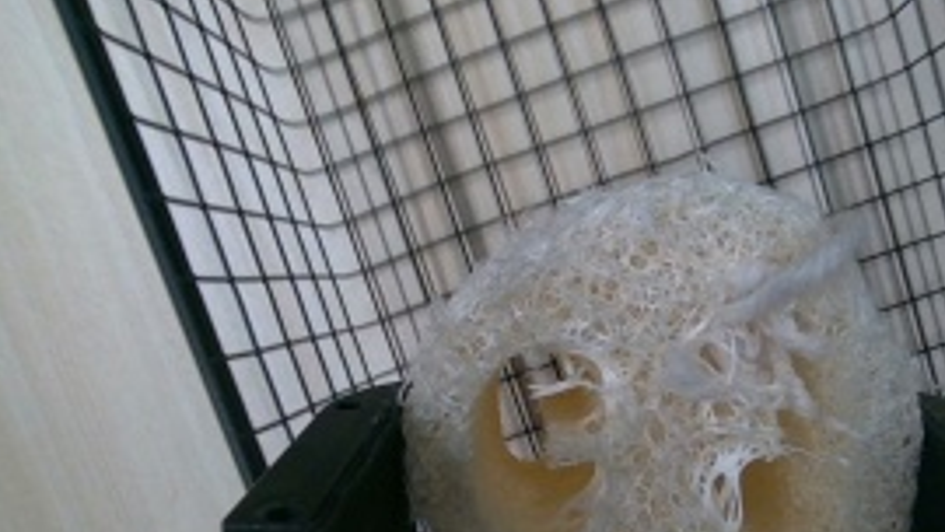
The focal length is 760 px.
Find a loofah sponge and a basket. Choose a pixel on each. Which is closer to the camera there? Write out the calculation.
Loofah sponge: pixel (666, 334), depth ~ 7.0 cm
Basket: pixel (362, 106), depth ~ 19.0 cm
Depths: 7.0 < 19.0
Closer to the camera: loofah sponge
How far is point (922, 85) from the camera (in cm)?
18.3
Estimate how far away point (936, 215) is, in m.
0.19
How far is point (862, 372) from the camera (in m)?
0.07
